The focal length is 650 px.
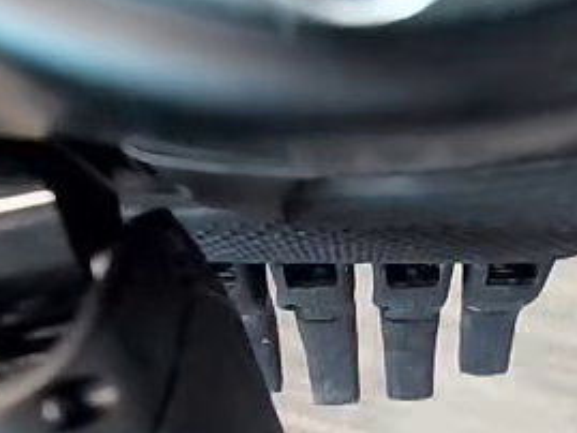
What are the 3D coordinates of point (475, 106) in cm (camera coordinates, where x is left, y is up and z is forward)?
(-1.6, 1.0, 5.6)

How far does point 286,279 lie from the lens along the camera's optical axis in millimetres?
122

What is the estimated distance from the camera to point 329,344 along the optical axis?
14.9 cm

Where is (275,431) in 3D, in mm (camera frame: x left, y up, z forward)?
(2, -25, 73)

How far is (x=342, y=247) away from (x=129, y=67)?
0.142 ft

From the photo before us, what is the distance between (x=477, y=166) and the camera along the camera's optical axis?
6.4 centimetres

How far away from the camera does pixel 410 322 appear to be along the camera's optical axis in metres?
0.143

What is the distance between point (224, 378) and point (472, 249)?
0.135ft

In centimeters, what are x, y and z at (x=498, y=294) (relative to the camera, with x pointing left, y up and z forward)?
(-4.3, -1.6, 12.7)

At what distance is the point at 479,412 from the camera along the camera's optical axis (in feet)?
1.844

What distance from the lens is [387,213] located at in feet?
0.253

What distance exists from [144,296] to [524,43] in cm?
3.9

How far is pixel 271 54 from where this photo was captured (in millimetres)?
53

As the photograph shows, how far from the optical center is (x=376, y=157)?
0.202ft

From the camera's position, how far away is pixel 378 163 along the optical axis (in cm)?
6.3

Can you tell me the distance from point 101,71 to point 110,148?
0.010 meters
